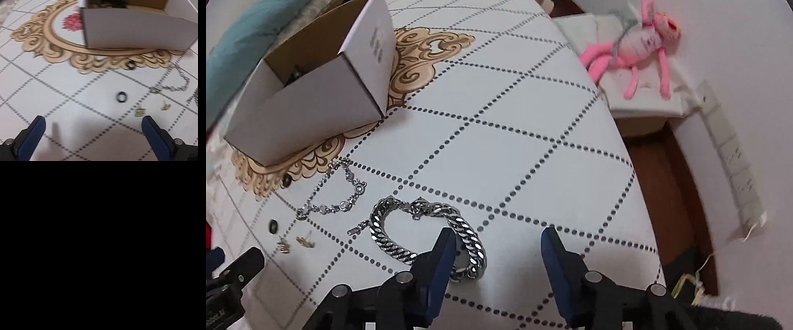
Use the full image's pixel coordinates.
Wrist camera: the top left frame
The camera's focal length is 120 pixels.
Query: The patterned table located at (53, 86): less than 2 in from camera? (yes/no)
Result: no
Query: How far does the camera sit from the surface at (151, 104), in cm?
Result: 13.9
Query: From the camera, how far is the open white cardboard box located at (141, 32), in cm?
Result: 13.3
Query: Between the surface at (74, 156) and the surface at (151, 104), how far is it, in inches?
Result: 4.5
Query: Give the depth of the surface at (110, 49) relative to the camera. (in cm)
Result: 16.5
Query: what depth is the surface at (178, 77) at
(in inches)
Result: 6.0
